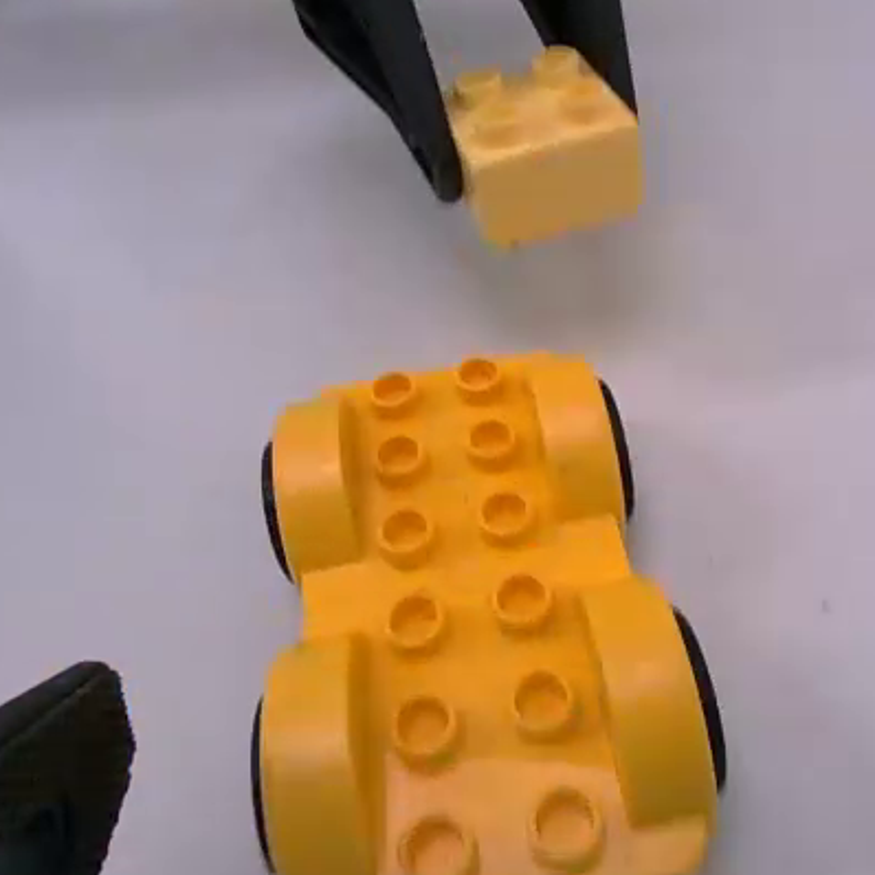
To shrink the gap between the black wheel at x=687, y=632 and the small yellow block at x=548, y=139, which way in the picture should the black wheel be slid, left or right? left
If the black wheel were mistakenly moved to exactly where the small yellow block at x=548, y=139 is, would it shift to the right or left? left
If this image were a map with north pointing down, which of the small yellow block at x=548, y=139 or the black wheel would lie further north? the black wheel
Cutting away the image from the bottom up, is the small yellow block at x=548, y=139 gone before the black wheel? no
